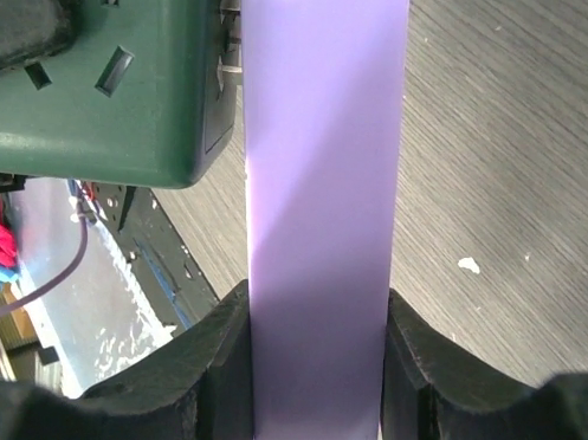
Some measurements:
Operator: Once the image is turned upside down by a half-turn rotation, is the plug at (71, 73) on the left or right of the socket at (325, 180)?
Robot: Right.
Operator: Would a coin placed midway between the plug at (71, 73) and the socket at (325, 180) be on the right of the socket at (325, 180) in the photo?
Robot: No.
